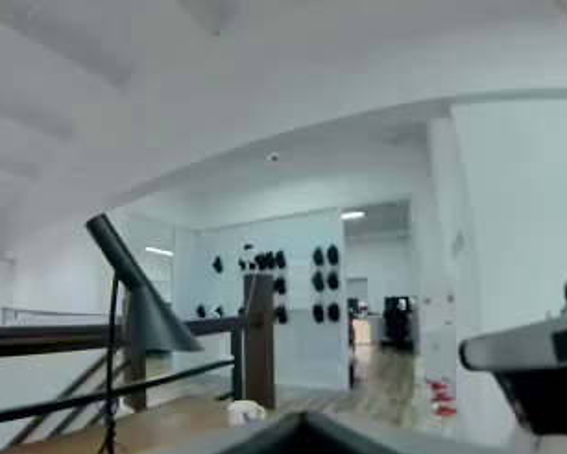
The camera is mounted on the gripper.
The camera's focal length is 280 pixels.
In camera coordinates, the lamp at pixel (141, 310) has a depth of 45.8 cm.
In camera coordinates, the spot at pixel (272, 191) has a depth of 430.0 cm.
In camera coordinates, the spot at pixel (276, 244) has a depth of 408.1 cm.
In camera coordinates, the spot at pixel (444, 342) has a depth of 203.7 cm.
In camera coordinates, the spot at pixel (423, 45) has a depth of 157.2 cm.
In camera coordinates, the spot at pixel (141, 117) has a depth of 277.9 cm.
